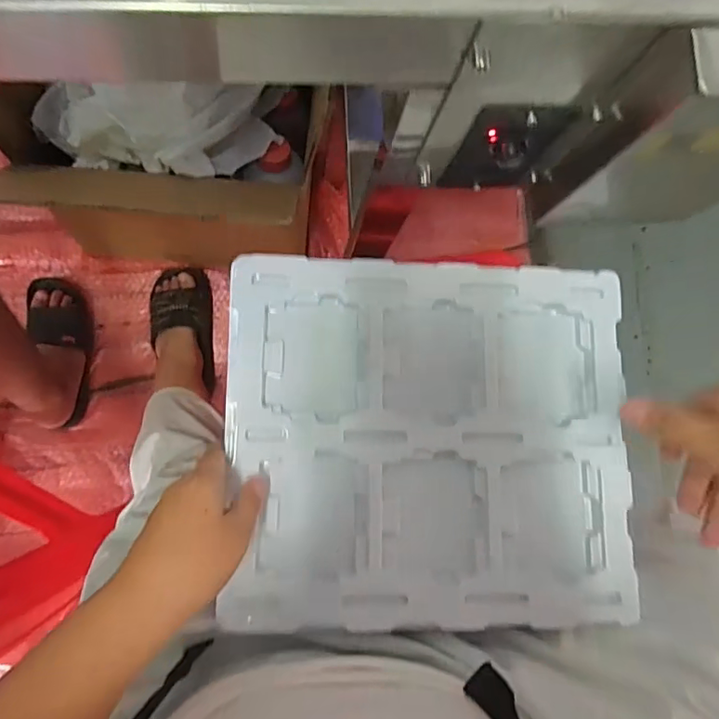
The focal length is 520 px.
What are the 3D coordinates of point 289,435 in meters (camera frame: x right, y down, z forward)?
(-0.054, 0.058, 0.397)

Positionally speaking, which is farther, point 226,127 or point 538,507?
point 226,127

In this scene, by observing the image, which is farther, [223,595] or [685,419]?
[223,595]

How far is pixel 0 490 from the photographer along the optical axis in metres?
0.71

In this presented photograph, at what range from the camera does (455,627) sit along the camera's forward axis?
391 millimetres

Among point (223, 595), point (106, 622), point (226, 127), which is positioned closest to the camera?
point (106, 622)

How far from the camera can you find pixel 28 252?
0.85 metres

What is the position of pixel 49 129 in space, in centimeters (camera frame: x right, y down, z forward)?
(-40.2, -29.8, 64.9)

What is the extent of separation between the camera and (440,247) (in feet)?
3.30

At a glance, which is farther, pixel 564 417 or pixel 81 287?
pixel 81 287

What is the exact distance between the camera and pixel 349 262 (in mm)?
413

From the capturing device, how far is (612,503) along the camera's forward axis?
1.380 feet

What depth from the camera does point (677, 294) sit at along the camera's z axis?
1.09 m

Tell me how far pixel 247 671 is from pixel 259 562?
7.0 centimetres

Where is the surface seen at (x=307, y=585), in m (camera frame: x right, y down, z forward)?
(-0.039, 0.167, 0.387)

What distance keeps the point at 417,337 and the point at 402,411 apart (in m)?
0.06

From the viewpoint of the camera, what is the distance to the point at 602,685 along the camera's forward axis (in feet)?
1.27

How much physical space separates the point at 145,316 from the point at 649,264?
39.38 inches

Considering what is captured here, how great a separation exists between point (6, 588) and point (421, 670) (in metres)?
0.49

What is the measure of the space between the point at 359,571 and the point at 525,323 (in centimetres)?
23.4

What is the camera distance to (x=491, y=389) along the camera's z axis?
416 millimetres

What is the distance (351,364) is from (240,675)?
232mm

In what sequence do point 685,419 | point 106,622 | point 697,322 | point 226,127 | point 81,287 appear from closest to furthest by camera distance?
point 106,622
point 685,419
point 226,127
point 81,287
point 697,322
